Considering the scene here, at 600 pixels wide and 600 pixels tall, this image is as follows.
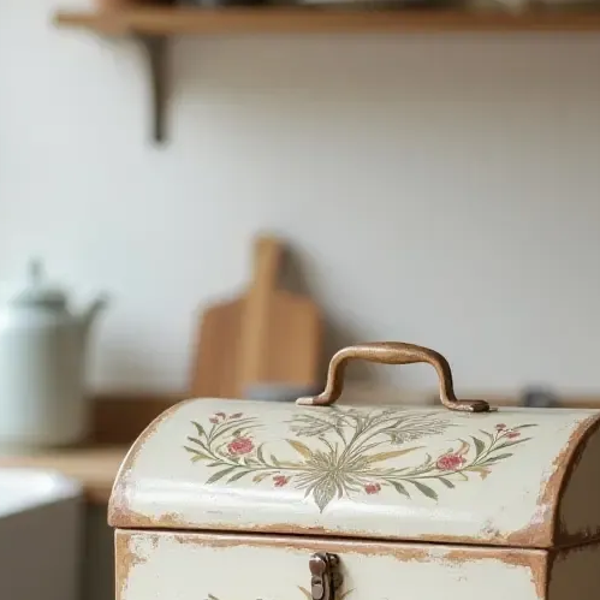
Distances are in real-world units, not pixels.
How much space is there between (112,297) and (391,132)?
0.61 metres

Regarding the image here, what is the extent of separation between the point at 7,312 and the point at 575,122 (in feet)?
3.57

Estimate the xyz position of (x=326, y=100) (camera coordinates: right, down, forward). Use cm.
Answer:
(5, -37, 340)

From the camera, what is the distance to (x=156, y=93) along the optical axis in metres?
3.40

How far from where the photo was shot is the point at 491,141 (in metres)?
3.36

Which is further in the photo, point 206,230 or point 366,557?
point 206,230

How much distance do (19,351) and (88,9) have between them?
70cm

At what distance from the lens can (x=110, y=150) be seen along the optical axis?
3452mm

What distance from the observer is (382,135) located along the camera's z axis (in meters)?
3.38

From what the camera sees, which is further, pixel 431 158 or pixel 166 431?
pixel 431 158

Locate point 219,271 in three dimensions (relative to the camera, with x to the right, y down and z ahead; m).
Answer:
(-0.15, -0.05, 3.43)

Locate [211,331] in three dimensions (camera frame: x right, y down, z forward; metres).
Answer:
(-0.16, 0.06, 3.38)

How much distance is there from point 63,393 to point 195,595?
7.20 feet

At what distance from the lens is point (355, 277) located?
134 inches

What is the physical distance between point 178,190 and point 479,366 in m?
0.65

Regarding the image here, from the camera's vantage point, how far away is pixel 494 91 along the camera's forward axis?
3.36 metres

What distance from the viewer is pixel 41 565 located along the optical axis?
2773 mm

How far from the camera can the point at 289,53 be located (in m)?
3.40

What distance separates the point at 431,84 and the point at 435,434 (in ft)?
7.85

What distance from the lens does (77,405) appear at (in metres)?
3.27

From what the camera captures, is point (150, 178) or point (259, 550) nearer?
point (259, 550)
